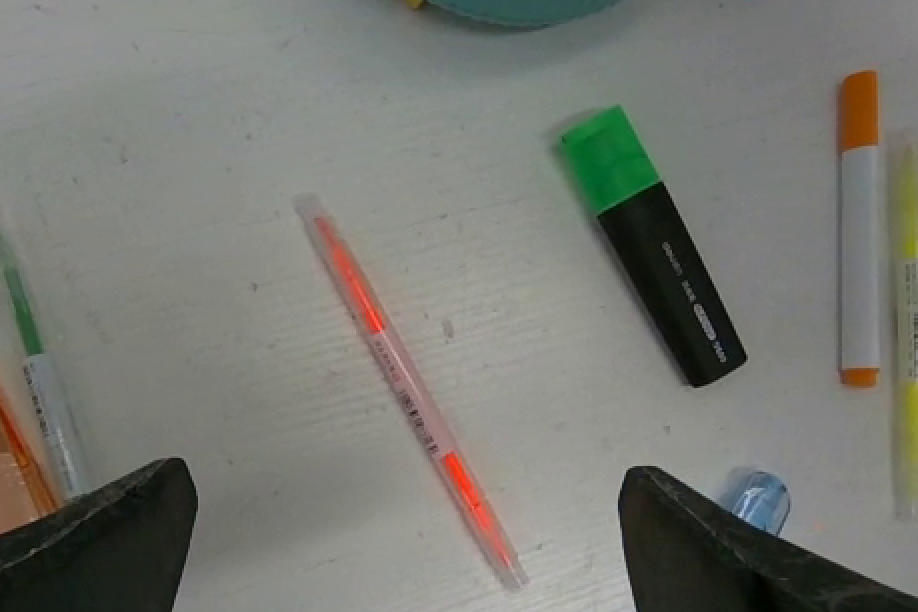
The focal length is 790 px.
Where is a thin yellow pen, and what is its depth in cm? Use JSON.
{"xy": [907, 155], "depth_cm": 30.7}
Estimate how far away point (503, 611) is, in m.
0.279
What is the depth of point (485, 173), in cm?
28.8
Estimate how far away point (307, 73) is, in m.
0.281
